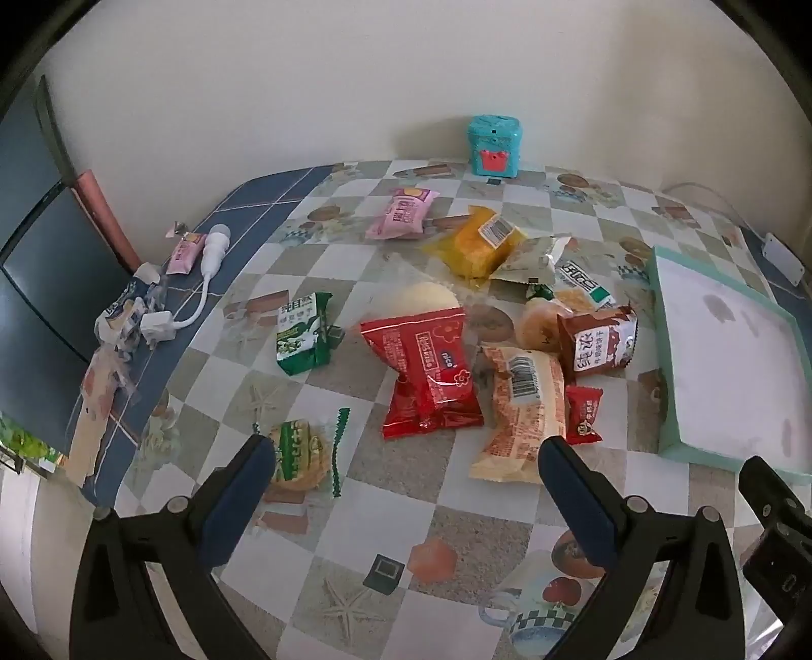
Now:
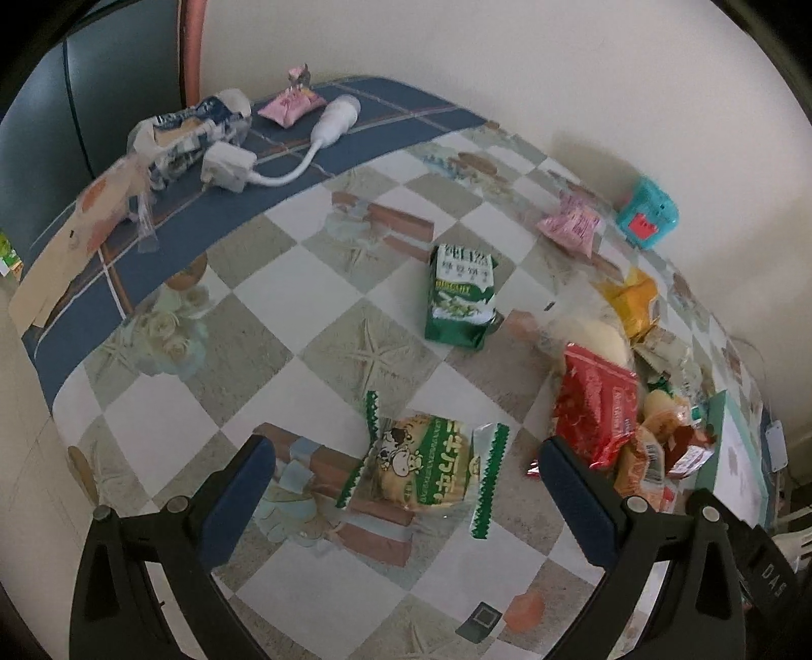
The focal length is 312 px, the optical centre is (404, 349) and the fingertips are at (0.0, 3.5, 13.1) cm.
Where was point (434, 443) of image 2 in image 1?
[286, 439]
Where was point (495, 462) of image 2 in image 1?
[339, 437]
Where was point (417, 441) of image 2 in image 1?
[277, 442]
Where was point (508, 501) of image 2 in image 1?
[375, 465]
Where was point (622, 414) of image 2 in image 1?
[435, 351]
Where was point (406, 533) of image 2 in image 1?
[302, 508]
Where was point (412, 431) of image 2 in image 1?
[273, 437]
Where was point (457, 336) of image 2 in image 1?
[305, 363]
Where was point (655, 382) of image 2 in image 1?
[531, 293]
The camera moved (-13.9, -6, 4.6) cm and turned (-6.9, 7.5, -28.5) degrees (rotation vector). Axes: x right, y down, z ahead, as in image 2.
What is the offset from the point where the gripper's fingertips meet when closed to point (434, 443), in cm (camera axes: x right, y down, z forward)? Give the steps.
Match in image 1: (286, 439)
Lens distortion: too large to triangulate
Depth by eye ≈ 14.8 cm
Right of the camera ≈ 1.5 cm
Down from the camera ≈ 4.6 cm
Offset = (right, down, depth) - fingertips = (1.5, 4.6, 14.8) - (0.0, 3.5, 13.1) = (1.5, 1.1, 1.7) cm
Would closing now pinch that exact spot? maybe
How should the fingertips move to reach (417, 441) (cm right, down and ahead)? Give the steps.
Match in image 1: (277, 442)
Lens distortion: too large to triangulate
Depth by eye ≈ 14.7 cm
Right of the camera ≈ 0.6 cm
Down from the camera ≈ 4.5 cm
Offset = (right, down, depth) - fingertips = (0.6, 4.5, 14.7) - (0.0, 3.5, 13.1) = (0.6, 1.0, 1.6) cm
Would closing now pinch that exact spot? maybe
